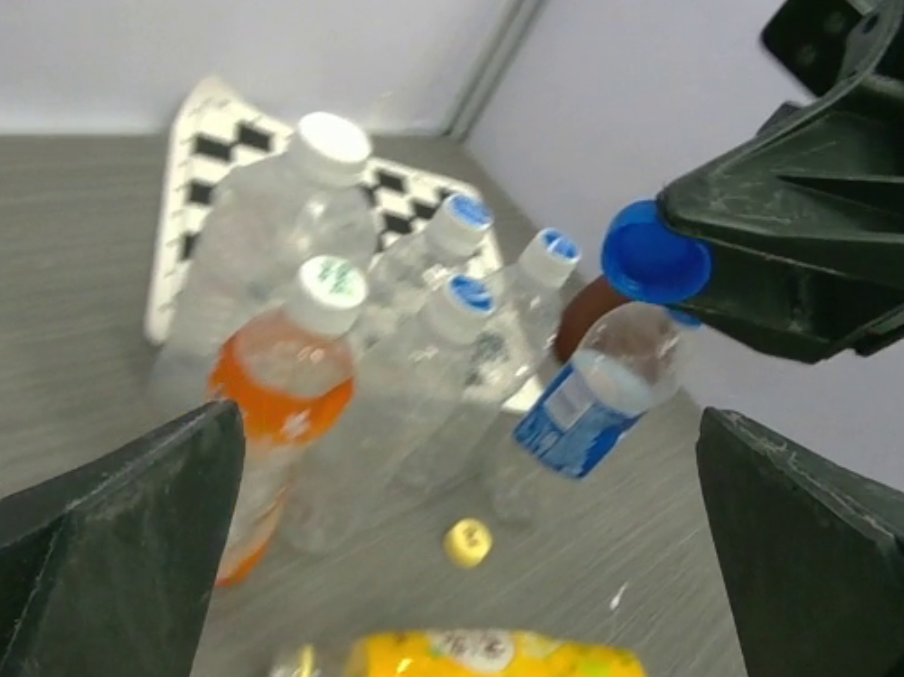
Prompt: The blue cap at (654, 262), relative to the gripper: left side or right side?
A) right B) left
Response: A

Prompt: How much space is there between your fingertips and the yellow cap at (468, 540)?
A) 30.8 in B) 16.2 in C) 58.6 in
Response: B

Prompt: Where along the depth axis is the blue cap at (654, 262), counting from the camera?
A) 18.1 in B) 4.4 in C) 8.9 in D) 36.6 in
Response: C

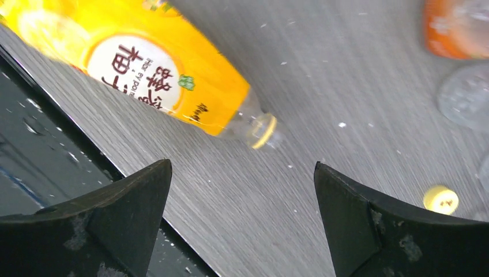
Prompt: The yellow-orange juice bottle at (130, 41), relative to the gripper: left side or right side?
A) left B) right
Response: A

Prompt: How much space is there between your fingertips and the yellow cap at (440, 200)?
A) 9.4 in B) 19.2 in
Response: A

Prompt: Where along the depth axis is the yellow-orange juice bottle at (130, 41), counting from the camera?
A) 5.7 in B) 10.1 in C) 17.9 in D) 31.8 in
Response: A

